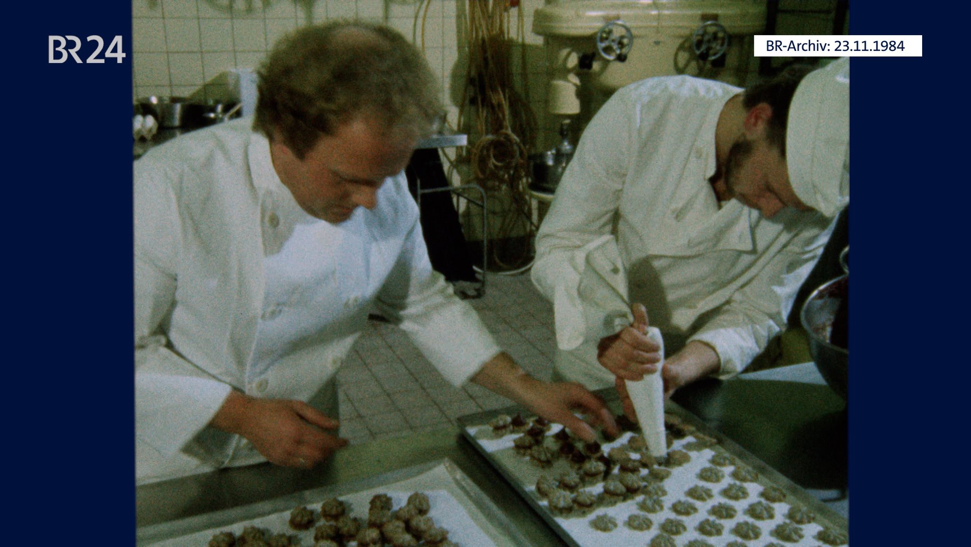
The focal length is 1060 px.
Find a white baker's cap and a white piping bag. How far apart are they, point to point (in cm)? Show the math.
White baker's cap: at (820, 139), depth ≈ 176.0 cm
White piping bag: at (613, 319), depth ≈ 188.8 cm
Offset across the image ≈ 44.8 cm
Depth offset = 188.8 − 176.0 = 12.8 cm
Straight-line distance = √(offset across the image² + depth offset²) = √(44.8² + 12.8²) = 46.6 cm
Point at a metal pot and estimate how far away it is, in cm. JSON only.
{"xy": [824, 330], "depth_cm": 199.9}
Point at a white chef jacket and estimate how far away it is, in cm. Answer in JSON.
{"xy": [227, 293], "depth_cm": 174.4}
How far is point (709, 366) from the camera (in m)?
2.085
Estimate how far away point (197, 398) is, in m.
1.671
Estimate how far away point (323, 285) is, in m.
1.800
